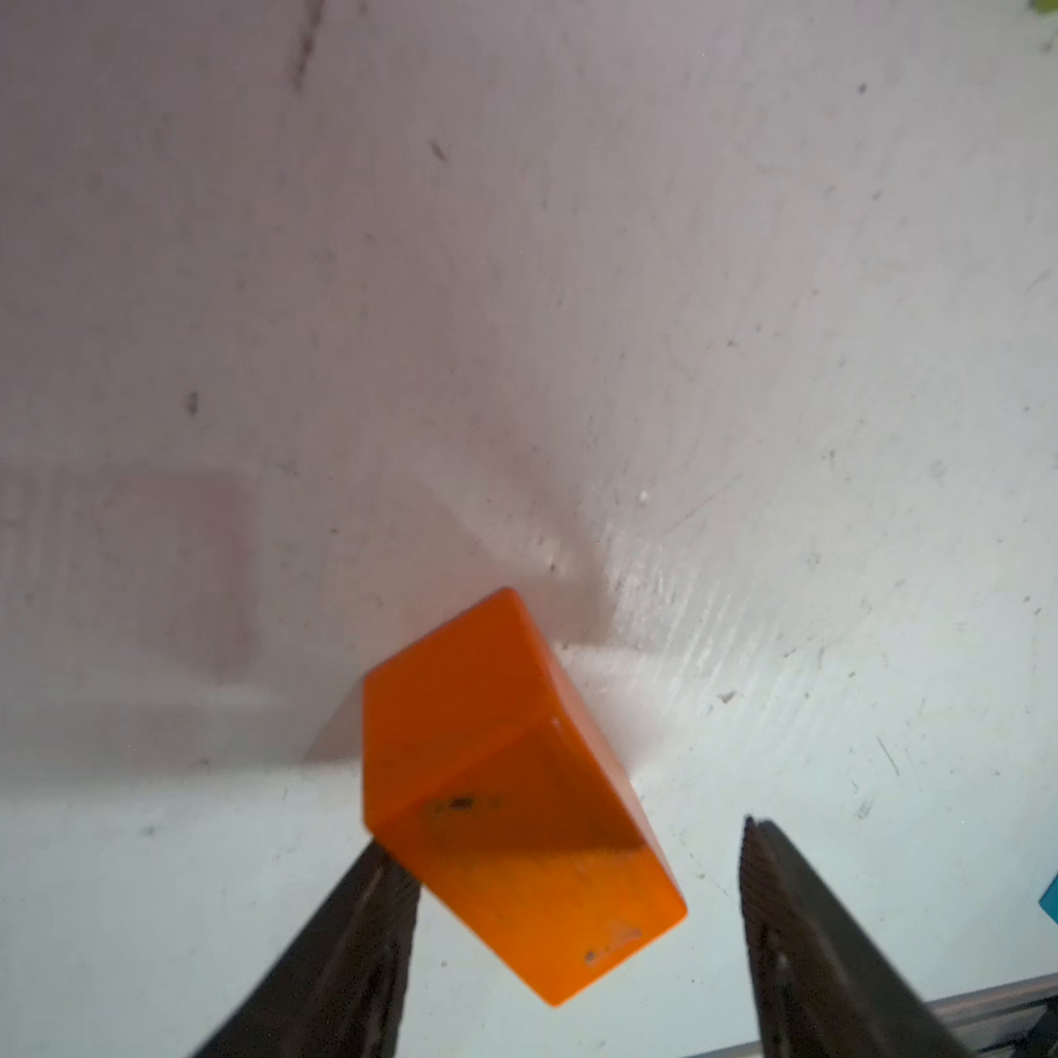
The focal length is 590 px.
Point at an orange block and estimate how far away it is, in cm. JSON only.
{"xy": [503, 809], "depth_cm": 8.1}
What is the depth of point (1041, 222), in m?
0.106
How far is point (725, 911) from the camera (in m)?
0.166
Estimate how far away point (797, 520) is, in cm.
11.6
